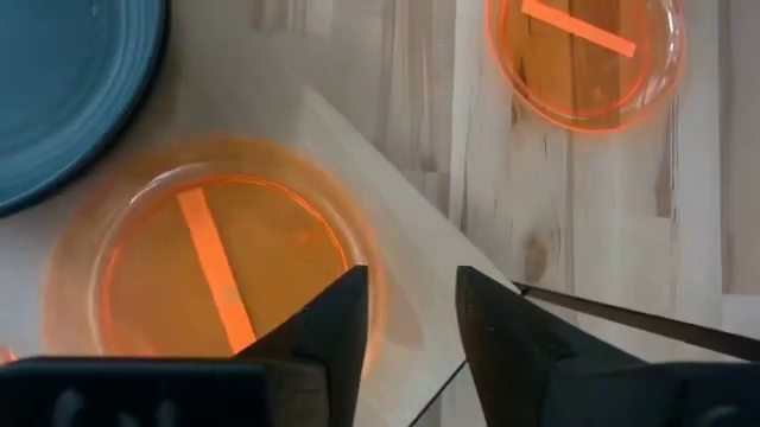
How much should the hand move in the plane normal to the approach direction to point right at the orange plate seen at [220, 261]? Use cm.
Go 9.2 centimetres left and 3.2 centimetres down.
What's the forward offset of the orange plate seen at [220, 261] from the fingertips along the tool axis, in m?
About 0.077 metres.
